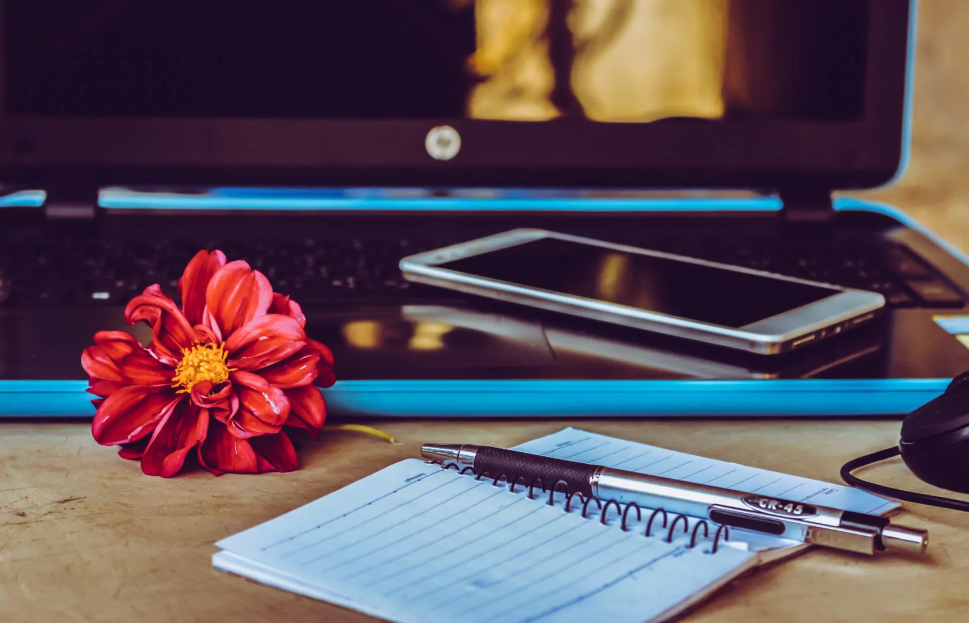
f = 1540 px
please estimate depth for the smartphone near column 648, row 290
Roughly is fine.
Estimated at 0.50 meters.
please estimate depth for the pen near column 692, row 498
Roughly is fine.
Estimated at 0.38 meters.
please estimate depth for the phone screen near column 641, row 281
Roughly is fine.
Estimated at 0.51 meters.
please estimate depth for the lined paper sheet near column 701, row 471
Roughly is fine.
Estimated at 0.41 meters.
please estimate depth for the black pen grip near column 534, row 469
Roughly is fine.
Estimated at 0.39 meters.
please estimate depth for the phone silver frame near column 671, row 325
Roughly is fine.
Estimated at 0.47 meters.
